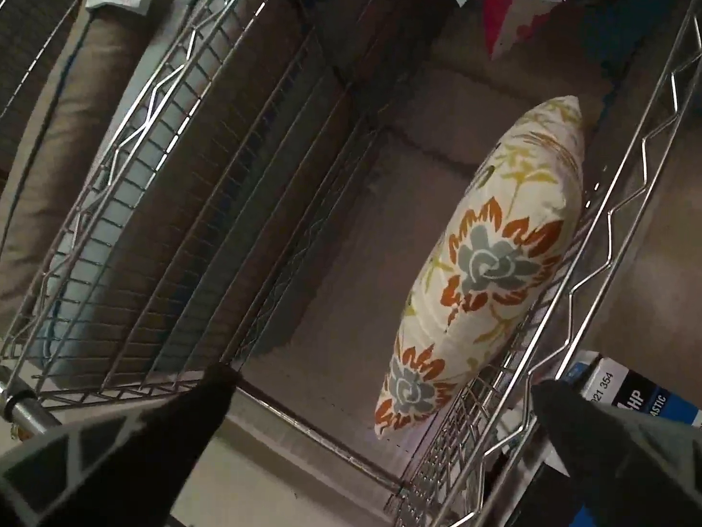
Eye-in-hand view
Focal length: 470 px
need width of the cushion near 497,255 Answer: Around 9.2 cm.
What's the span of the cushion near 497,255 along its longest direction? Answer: Around 40.0 cm.
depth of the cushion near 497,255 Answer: Around 32.9 cm.
